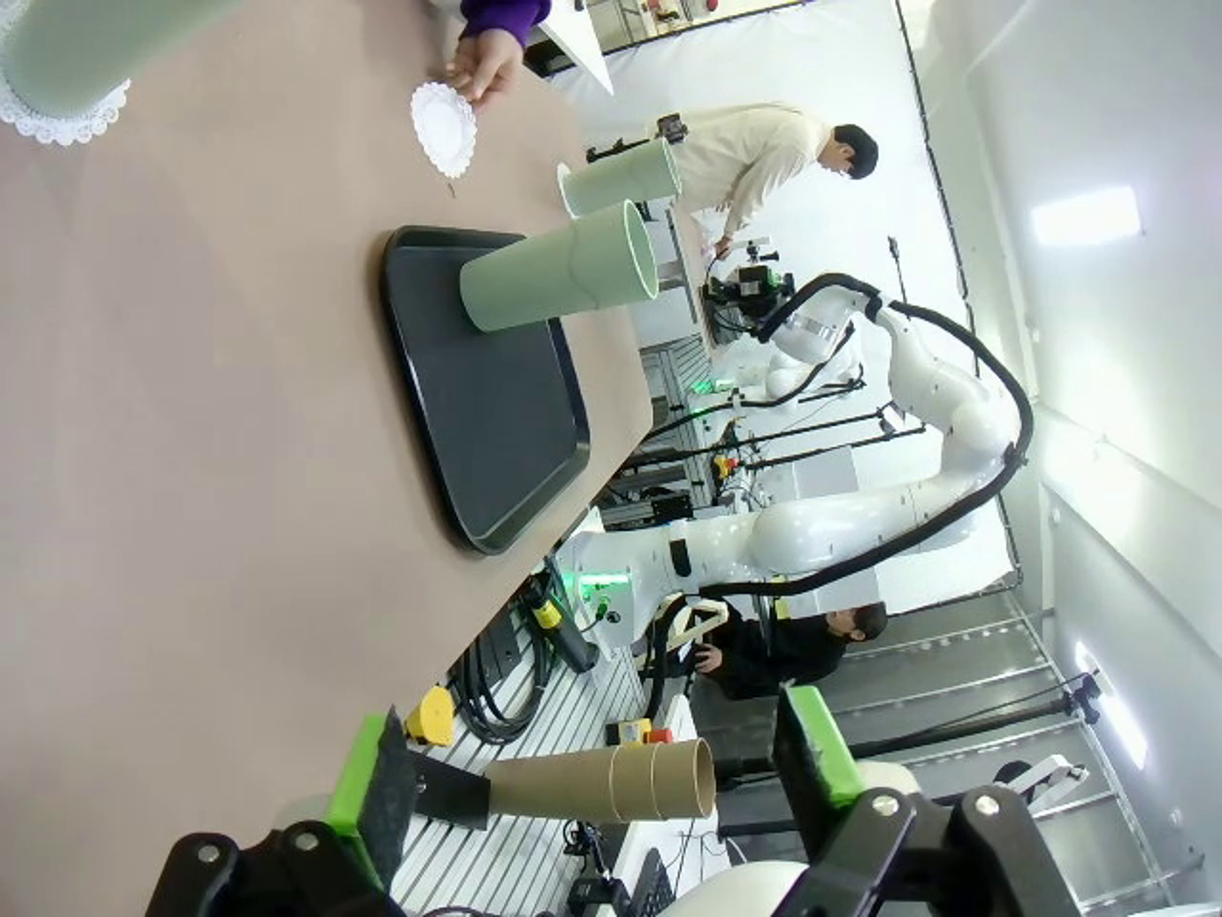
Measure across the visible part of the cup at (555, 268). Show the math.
True span ≈ 6.9 cm
Endpoints: (542, 235), (573, 312)
Span in pixels = √((573 - 542)² + (312 - 235)²) = 83 px
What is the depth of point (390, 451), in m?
0.440
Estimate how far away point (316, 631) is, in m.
0.336
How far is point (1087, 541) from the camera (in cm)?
317.6
